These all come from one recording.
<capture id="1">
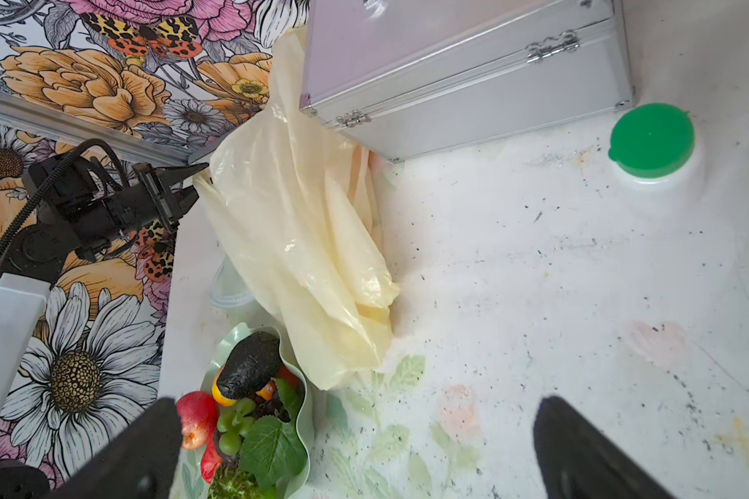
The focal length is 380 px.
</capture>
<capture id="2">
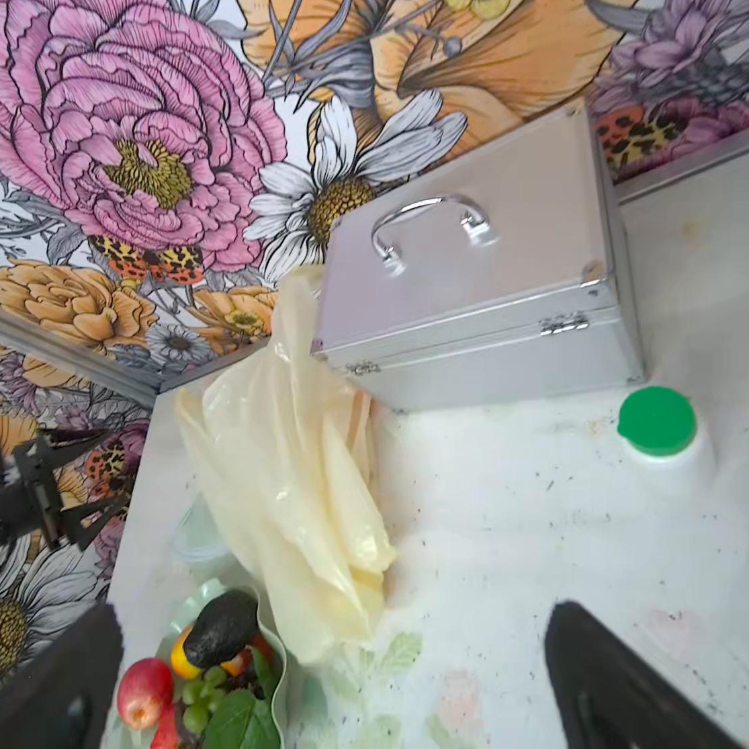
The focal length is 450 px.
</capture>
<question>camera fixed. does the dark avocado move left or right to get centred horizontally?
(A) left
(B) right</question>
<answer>(B) right</answer>
